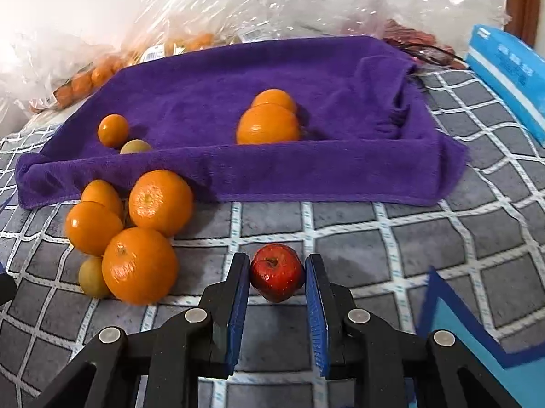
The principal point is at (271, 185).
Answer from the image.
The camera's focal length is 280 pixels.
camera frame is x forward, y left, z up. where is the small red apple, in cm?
10.3, 0.1, -3.3

